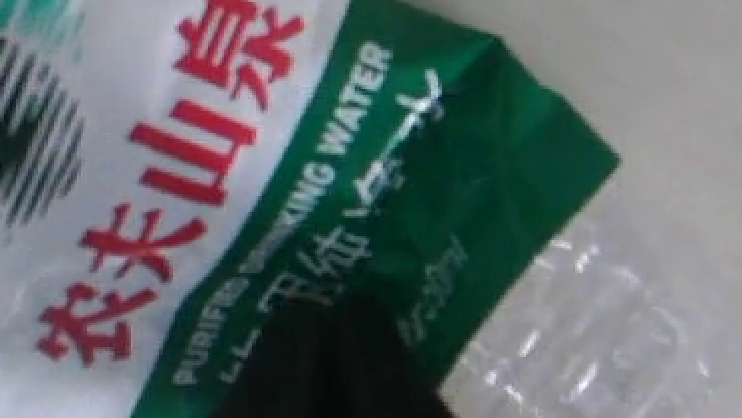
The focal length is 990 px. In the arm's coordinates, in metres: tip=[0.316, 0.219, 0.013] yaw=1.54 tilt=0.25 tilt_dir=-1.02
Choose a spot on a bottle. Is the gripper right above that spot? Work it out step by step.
Bottle: at (642, 414)
Going straight down, the gripper lands at: (370, 256)
Gap right in the image: about 0.041 m
Gap up in the image: about -0.020 m
Image right, in the arm's axes = (cos(yaw), sin(yaw)) = (cos(1.54), sin(1.54)) = (0.031, 1.000)
Image up, in the arm's axes = (-sin(yaw), cos(yaw)) = (-1.000, 0.031)
Move = gap right * image right + gap up * image up = 0.041 * (0.031, 1.000) + (-0.020) * (-1.000, 0.031) = (0.021, 0.040) m
New position = tip + move = (0.316, 0.219) + (0.021, 0.040) = (0.337, 0.259) m
Length of the move = sqrt(0.021^2 + 0.040^2) = 0.045 m
Lined up (within 0.02 m)? 0.045 >= 0.02, so no
